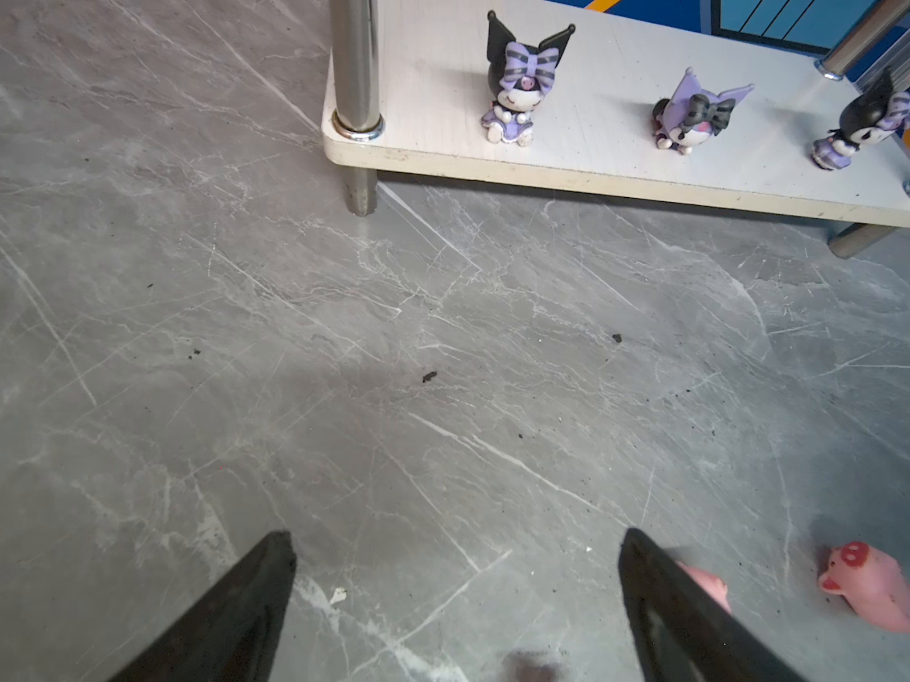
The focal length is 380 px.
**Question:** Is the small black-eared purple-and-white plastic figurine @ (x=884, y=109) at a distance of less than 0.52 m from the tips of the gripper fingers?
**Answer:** Yes.

